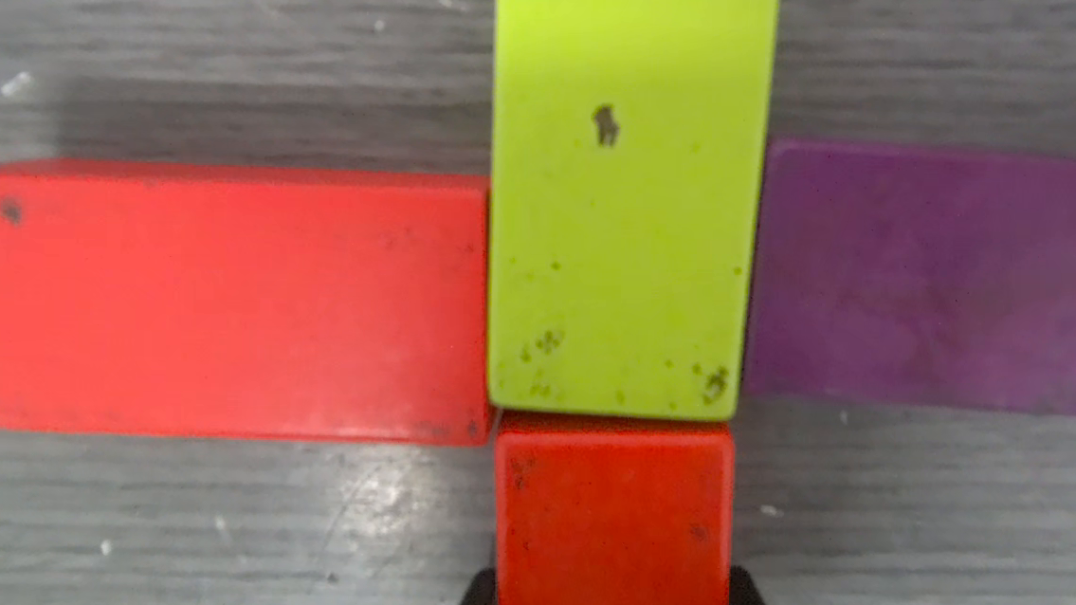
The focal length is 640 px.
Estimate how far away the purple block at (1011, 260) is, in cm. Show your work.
Physical span ≈ 2.8 cm
Edges: (1002, 408), (1019, 155)
Apparent span = √((1019 − 1002)² + (408 − 155)²) = 254 px
Distance = focal length × physical span ÷ apparent span = 640 × 2.8 ÷ 254 = 7.1 cm
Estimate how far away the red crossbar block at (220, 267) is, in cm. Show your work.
Physical span ≈ 3.0 cm
Edges: (214, 436), (224, 167)
Apparent span = √((224 − 214)² + (436 − 167)²) = 269 px
Distance = focal length × physical span ÷ apparent span = 640 × 3.0 ÷ 269 = 7.1 cm
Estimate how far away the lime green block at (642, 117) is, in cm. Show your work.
Physical span ≈ 2.9 cm
Edges: (494, 107), (765, 127)
Apparent span = √((765 − 494)² + (127 − 107)²) = 272 px
Distance = focal length × physical span ÷ apparent span = 640 × 2.9 ÷ 272 = 6.8 cm
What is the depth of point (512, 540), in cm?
7.7
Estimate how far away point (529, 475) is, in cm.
7.6
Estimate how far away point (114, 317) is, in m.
0.074
